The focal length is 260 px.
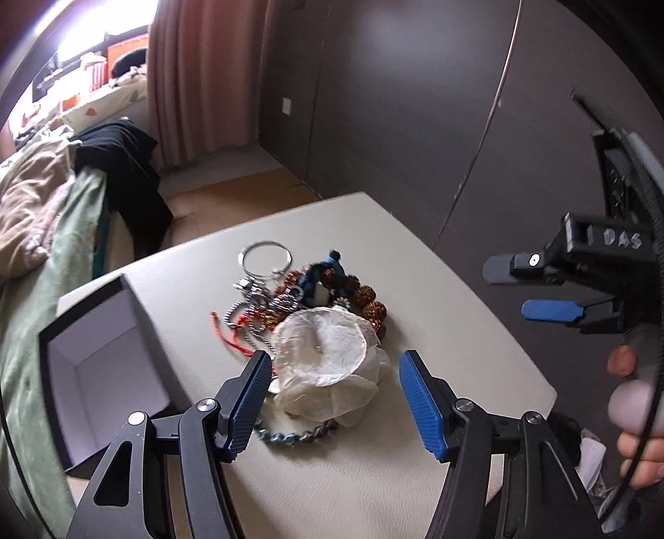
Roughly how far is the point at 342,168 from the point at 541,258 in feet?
3.050

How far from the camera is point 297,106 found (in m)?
0.980

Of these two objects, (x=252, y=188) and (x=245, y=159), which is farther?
(x=245, y=159)

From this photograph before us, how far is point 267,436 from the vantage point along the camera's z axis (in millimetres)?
143

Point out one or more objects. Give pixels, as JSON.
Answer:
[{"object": "box", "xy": [104, 365]}]

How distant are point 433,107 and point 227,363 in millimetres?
697

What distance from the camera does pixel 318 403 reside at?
0.491 ft

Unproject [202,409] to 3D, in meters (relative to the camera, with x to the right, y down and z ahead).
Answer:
(-0.043, 0.039, 0.068)

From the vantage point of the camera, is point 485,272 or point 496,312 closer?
point 485,272

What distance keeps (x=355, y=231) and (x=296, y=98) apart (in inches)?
42.80

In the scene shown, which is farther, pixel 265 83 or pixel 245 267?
pixel 265 83

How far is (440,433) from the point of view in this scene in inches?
2.52

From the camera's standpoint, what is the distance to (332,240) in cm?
27.8

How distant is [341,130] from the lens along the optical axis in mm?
825

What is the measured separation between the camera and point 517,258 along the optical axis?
0.113 meters

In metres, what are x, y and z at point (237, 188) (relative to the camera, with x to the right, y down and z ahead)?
(-0.477, -0.488, 1.126)

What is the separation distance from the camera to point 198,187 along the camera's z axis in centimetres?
111.6

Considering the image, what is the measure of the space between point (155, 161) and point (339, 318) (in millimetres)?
1589
